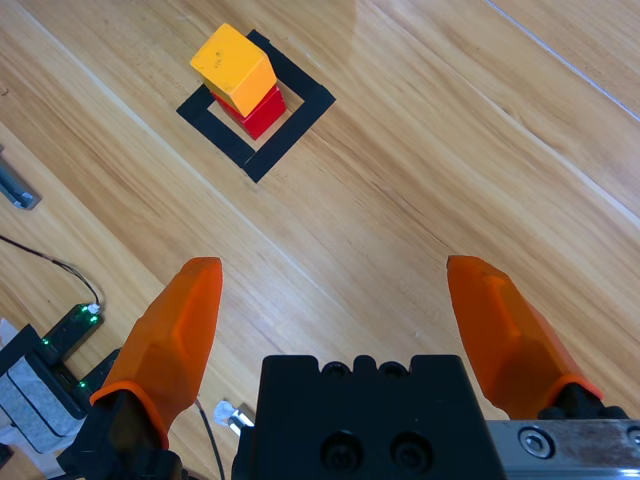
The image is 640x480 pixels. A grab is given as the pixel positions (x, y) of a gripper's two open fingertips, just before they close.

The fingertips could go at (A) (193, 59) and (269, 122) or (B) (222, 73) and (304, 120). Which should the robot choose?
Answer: A

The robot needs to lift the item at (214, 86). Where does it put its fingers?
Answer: [[213, 111], [272, 57]]

